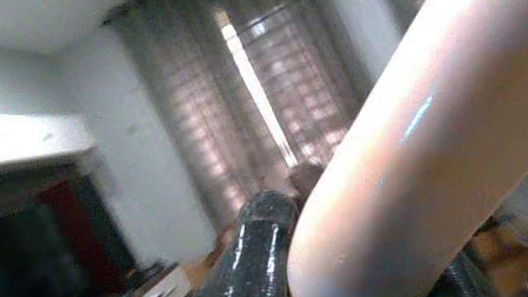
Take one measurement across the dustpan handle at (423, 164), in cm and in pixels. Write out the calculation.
Real size ≈ 2.4 cm
Edges: (358, 116), (489, 214)
Size in pixels = √((489 - 358)² + (214 - 116)²) = 164 px
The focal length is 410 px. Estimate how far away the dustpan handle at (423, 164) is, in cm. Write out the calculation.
Distance = focal length · real size / size in pixels = 410 · 2.4 / 164 = 6.0 cm
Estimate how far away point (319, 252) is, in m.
0.061
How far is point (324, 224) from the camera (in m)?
0.061
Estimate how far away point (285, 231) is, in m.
0.072
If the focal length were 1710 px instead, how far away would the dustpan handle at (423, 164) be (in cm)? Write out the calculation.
Distance = focal length · real size / size in pixels = 1710 · 2.4 / 164 = 25.0 cm
